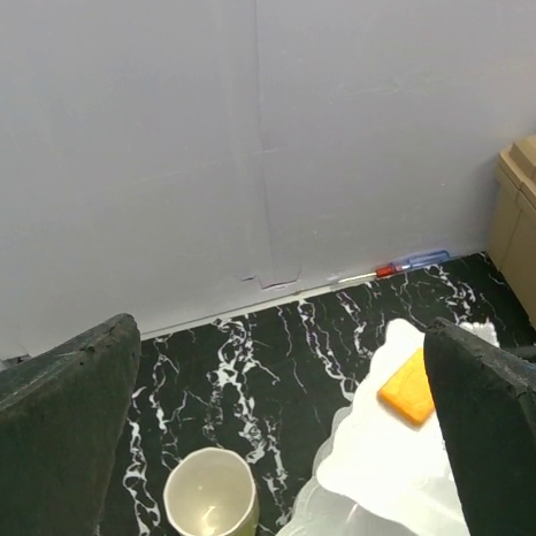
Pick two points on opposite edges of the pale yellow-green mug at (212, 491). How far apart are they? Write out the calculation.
Physical span ≈ 8.5 cm
Opposite edges: (163, 491), (255, 491)
Span in the image = 255 − 163 = 92 px
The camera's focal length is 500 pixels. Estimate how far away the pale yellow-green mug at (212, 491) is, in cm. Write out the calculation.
Distance from the camera = focal length × physical span / span in the image = 500 × 8.5 / 92 = 46.2 cm
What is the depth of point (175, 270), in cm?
68.2
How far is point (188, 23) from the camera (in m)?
0.48
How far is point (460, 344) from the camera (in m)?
0.12
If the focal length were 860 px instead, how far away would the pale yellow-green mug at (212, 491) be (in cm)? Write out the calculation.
Distance from the camera = focal length × physical span / span in the image = 860 × 8.5 / 92 = 79.5 cm
